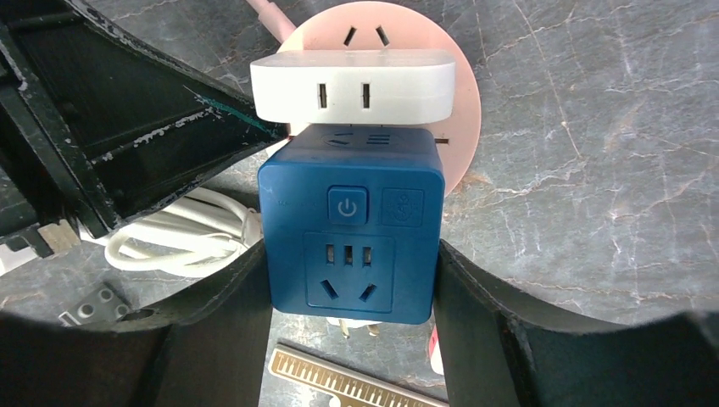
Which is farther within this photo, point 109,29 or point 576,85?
point 576,85

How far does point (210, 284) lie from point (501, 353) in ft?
0.24

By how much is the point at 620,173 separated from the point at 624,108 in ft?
0.11

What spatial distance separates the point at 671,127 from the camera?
17.5 cm

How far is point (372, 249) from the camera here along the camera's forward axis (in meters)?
0.12

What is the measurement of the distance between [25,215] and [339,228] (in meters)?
0.08

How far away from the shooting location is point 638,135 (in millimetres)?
178

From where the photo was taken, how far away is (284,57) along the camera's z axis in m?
0.12

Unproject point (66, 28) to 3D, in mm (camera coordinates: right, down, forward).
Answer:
(-81, -49, 101)

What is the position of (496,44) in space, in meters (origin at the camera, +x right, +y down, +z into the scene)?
(0.065, -0.075, 0.171)

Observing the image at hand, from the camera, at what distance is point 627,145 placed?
181 mm

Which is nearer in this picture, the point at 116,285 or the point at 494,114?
the point at 494,114

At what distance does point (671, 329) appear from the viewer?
1.55 inches

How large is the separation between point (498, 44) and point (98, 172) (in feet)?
0.56

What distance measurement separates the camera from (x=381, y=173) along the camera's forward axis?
0.357 ft

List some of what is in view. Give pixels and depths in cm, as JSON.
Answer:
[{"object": "socket", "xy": [462, 111], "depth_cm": 15.8}, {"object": "white adapter", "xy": [352, 85], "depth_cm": 10.3}, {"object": "blue cube plug", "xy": [352, 238], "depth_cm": 11.7}]

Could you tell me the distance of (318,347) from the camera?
25.9 centimetres

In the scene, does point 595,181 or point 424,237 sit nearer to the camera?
point 424,237
